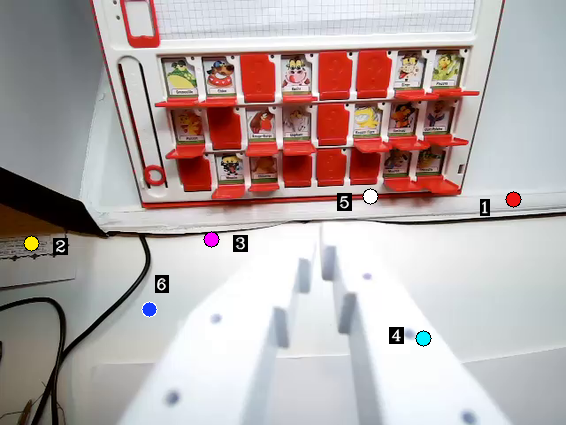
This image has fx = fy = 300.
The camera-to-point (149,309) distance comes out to 0.281 m.
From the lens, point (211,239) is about 0.309 m away.
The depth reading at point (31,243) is 0.303 m.
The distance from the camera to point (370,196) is 0.303 m.
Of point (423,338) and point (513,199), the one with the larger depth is point (513,199).
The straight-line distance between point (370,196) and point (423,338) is 0.254 m.
